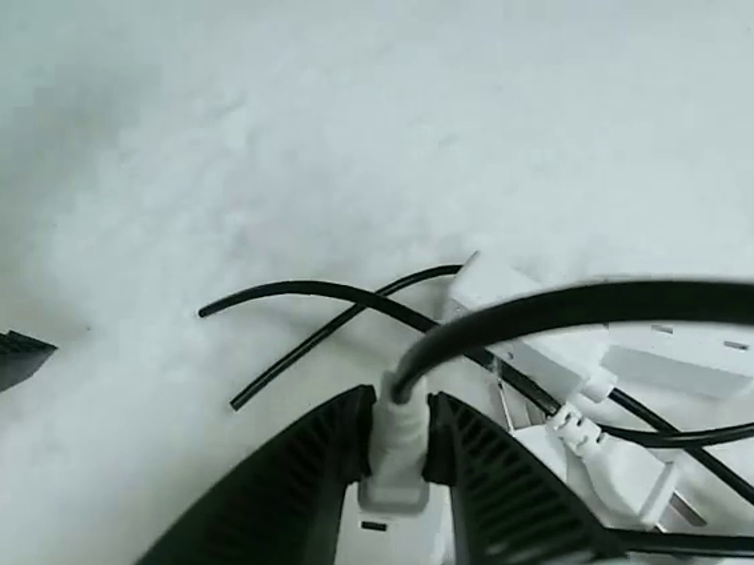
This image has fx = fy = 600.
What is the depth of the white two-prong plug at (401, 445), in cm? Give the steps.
Real span ~ 1.2 cm
Opposite edges: (370, 439), (426, 450)
Apparent span = sqrt((426 - 370)**2 + (450 - 439)**2) = 57 px
Depth = focal length * real span / apparent span = 600 * 1.2 / 57 = 12.6 cm
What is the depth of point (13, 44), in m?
0.30
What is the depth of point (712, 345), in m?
0.19
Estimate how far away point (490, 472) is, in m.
0.10
